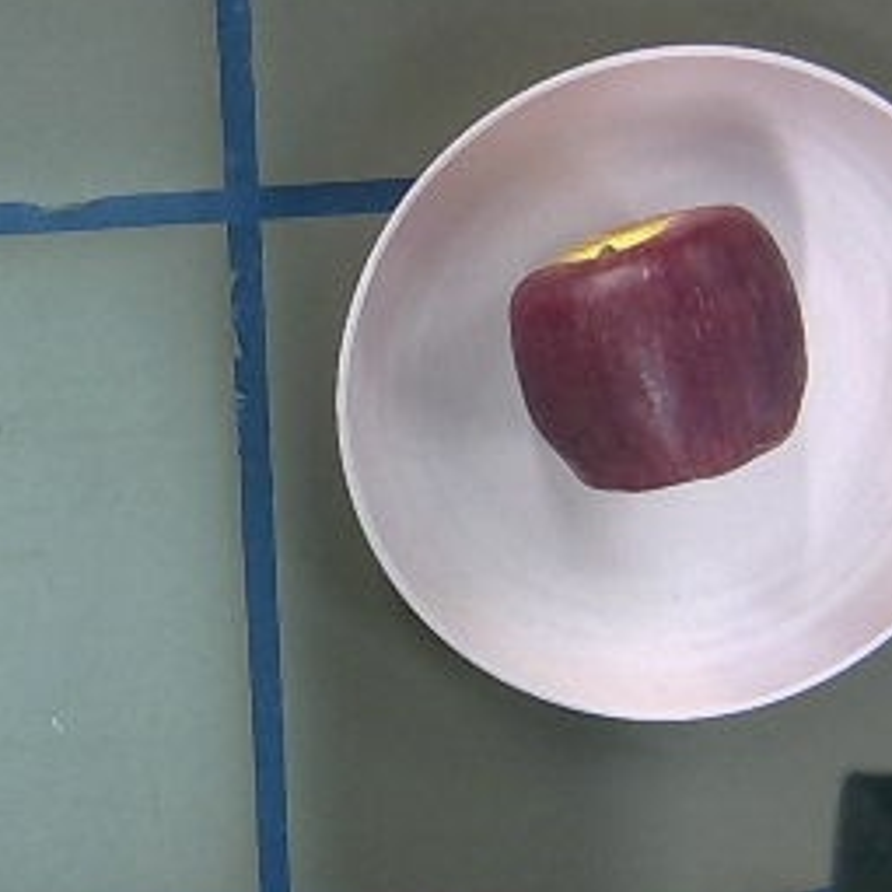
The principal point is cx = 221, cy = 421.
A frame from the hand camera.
<question>position of the apple wrt camera, x right, y down, z forward, units inches?</question>
<answer>[4.3, -0.8, 16.2]</answer>
